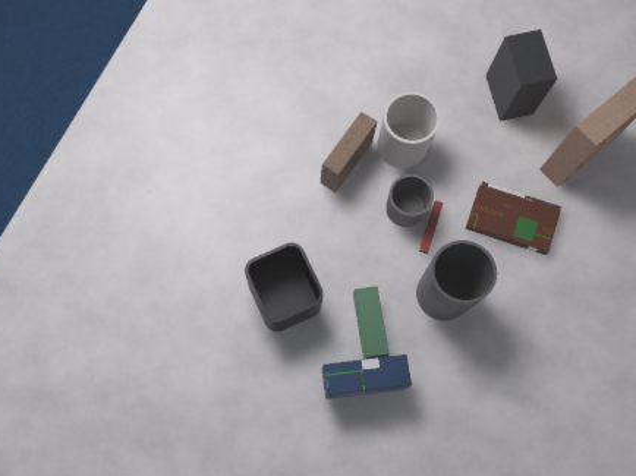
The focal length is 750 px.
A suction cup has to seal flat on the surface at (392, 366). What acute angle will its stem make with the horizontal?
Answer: 90 deg
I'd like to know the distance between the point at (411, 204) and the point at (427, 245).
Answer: 5.5 centimetres
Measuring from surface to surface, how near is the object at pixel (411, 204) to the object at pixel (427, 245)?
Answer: 0.7 centimetres
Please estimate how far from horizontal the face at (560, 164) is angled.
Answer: 90 deg
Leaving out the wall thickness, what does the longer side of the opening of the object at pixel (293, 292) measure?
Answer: 7.2 centimetres
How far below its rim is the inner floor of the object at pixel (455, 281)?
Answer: 10.6 centimetres
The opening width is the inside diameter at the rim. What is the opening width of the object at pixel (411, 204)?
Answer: 4.6 centimetres
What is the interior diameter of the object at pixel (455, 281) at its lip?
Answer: 6.2 centimetres
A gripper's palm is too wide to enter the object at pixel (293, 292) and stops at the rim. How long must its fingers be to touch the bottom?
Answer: 5.9 centimetres
